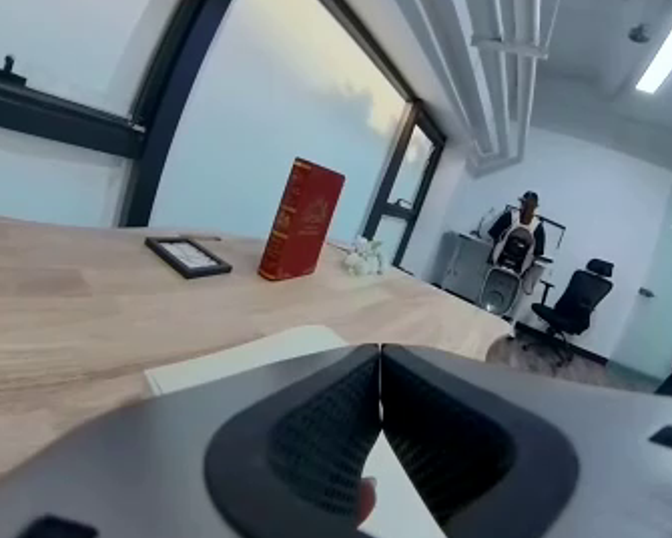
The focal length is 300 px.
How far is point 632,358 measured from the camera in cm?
248.4

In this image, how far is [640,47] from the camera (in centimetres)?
144.8

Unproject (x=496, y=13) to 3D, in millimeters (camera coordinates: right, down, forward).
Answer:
(717, -1142, 944)

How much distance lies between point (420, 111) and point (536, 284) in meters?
2.312

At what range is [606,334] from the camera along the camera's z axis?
8.720 ft

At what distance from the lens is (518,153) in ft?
9.199

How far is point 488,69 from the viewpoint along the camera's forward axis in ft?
4.790

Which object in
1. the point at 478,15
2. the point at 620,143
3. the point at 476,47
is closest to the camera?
the point at 478,15

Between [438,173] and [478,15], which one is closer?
[478,15]

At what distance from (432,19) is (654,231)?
10.935 feet

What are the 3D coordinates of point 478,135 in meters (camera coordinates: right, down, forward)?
(1.420, -1.301, 2.615)

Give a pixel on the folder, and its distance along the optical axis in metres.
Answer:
(239,360), 0.306 metres

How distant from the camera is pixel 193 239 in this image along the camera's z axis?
0.714 meters

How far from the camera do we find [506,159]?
311.2cm

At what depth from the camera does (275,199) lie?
1.446 m

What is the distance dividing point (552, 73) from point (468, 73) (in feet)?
7.270

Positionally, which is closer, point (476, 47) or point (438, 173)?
point (476, 47)

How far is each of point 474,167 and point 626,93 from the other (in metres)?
2.141
